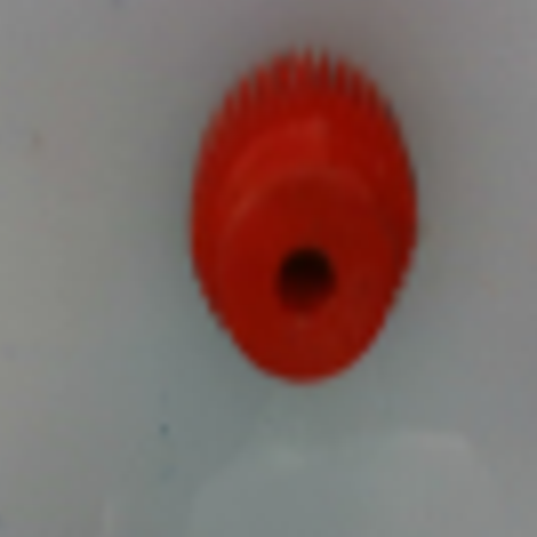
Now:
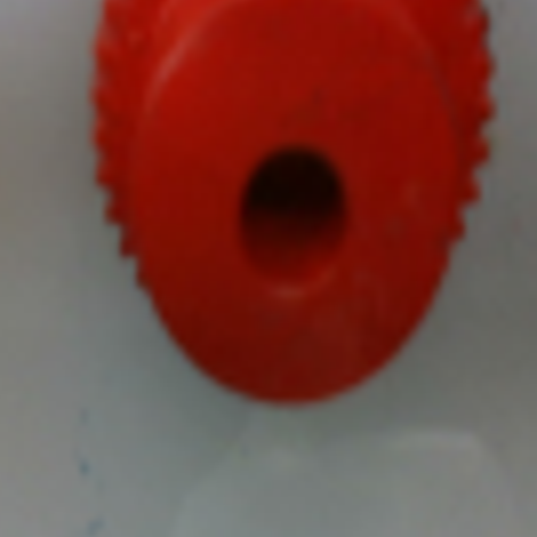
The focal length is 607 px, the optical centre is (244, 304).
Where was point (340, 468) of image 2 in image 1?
[378, 464]
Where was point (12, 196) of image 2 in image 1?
[69, 193]
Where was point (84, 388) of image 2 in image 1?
[132, 382]
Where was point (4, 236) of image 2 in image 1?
[59, 232]
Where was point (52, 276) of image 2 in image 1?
[105, 272]
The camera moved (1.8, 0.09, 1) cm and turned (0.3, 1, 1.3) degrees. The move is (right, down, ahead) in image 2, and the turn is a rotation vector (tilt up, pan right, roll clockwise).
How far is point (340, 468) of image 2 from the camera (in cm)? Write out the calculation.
In image 1: (378, 464)
Lens distortion: too large to triangulate
Depth ≈ 30.2 cm
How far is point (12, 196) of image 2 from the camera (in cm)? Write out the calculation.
In image 1: (69, 193)
Lens distortion: too large to triangulate
Depth ≈ 26.4 cm
